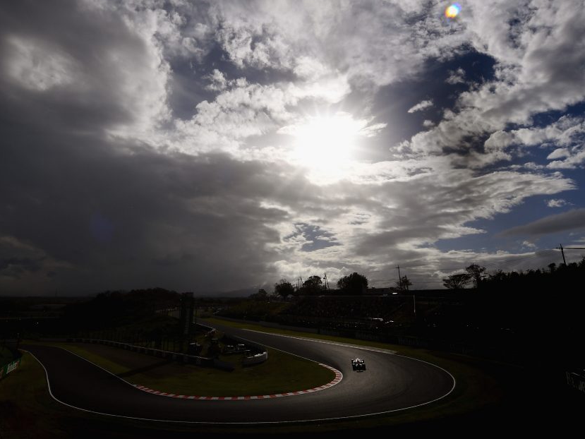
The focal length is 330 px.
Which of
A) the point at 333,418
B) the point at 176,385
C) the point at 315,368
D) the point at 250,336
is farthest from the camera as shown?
the point at 250,336

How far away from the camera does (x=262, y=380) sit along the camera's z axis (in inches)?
1285

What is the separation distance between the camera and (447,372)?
33.1 meters

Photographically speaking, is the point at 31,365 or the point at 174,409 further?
the point at 31,365

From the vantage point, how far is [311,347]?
171 feet

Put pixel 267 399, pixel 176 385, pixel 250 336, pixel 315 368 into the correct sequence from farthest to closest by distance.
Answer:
pixel 250 336, pixel 315 368, pixel 176 385, pixel 267 399

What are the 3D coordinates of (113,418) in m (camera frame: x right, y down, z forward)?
(-11.25, 12.58, 20.30)

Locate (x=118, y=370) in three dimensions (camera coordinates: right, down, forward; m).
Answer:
(-20.50, 17.93, 37.93)

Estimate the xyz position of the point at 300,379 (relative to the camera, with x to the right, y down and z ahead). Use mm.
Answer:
(778, 15675, 32061)

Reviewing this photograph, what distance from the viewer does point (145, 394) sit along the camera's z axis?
26546mm

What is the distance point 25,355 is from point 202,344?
28.5 meters

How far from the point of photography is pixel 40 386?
30098 millimetres

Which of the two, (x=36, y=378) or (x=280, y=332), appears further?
(x=280, y=332)

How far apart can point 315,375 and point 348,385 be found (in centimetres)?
552

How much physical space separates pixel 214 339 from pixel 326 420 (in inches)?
1976

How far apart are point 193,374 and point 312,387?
1431 centimetres

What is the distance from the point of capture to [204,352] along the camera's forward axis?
177 ft

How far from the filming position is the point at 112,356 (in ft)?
162

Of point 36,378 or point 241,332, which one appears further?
point 241,332

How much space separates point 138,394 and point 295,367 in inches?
682

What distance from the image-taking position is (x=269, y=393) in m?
26.7

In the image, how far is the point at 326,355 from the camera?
4494 centimetres

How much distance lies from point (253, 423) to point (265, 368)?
20749 mm
